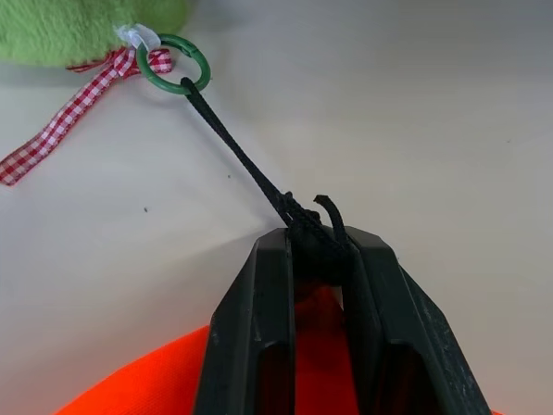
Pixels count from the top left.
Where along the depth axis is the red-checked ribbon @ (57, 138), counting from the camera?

From where the picture was taken, the red-checked ribbon @ (57, 138) is about 11.4 centimetres away.

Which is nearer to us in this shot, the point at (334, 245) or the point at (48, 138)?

Between the point at (334, 245) and the point at (48, 138), the one more in the foreground is the point at (334, 245).

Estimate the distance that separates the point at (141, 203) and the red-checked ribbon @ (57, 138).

The distance separating the point at (141, 203) and the red-checked ribbon @ (57, 138) is roughly 3.5 centimetres.

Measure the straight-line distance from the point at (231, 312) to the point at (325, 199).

The 3D distance between the point at (231, 312) and the point at (325, 199) comes to 4.5 centimetres.

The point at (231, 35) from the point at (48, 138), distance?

The estimated distance from the point at (48, 138) to the point at (231, 35) is 7.3 centimetres.

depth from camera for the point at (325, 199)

Measured from the camera, the point at (325, 199) is 10.0 centimetres away.

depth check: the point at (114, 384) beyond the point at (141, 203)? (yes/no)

No.

